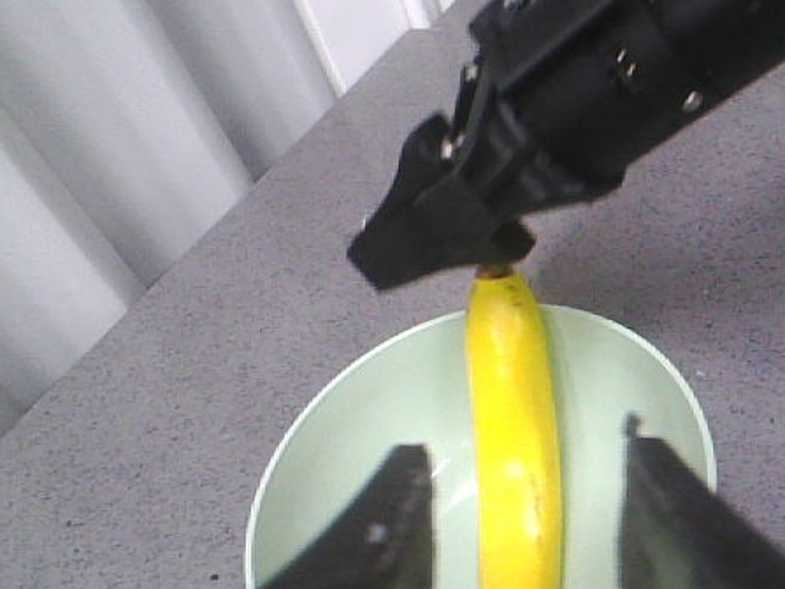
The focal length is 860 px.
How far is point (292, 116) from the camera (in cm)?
76.4
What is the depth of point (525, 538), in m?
0.372
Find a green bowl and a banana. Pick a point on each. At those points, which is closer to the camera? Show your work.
Green bowl: pixel (403, 394), depth ≈ 43.1 cm
Banana: pixel (508, 357), depth ≈ 39.0 cm
Depths: 39.0 < 43.1
Closer to the camera: banana
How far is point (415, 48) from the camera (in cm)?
80.0
